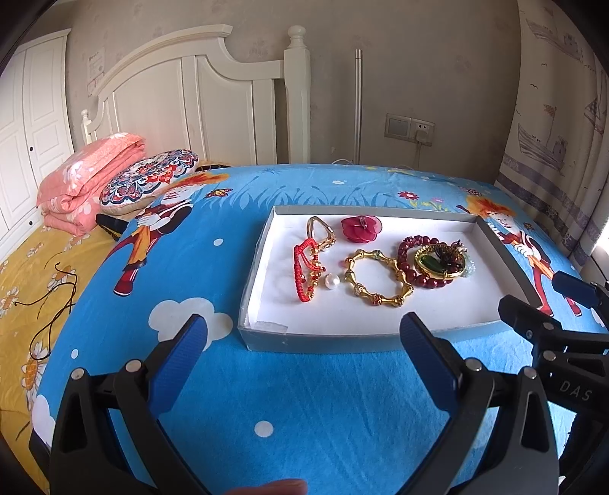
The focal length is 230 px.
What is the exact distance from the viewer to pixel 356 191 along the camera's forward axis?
0.38 m

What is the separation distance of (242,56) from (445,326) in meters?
0.96

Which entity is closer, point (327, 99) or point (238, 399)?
point (238, 399)

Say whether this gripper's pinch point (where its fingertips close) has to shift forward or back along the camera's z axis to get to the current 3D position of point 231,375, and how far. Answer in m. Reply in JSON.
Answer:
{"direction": "forward", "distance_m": 0.020}

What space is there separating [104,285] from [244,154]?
2.428 feet

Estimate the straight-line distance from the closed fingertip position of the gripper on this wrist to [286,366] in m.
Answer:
0.06

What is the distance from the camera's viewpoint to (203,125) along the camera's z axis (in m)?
0.78

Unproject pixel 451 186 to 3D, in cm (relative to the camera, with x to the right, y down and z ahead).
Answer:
(31.7, -13.8, 42.0)

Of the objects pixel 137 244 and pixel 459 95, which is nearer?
pixel 137 244

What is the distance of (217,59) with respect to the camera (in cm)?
59.8

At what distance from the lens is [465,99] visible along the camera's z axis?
52.7 cm

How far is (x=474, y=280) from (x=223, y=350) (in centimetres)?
26.2

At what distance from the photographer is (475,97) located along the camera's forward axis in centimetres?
50.6

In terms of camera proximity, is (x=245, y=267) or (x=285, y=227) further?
(x=285, y=227)

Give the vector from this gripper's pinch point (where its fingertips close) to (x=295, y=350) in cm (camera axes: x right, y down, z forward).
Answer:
(-0.6, 3.8, 3.0)

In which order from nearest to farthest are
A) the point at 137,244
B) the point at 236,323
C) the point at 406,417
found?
the point at 406,417 → the point at 236,323 → the point at 137,244

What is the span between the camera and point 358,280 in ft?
0.72

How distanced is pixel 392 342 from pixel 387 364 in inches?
0.82

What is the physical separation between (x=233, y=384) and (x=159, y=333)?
8.7 centimetres

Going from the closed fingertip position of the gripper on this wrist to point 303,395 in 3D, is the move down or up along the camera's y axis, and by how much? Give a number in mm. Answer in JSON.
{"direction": "down", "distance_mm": 65}

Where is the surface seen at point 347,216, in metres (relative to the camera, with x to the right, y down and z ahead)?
(0.053, -0.042, 0.277)

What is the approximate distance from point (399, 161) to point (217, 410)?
84.9 cm

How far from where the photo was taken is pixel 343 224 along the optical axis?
0.846ft

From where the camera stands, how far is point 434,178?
0.45m

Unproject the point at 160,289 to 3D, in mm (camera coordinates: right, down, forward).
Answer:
(-153, 41, 215)

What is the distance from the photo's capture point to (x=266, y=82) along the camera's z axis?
637 mm

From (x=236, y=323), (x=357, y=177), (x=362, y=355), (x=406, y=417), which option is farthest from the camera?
(x=357, y=177)
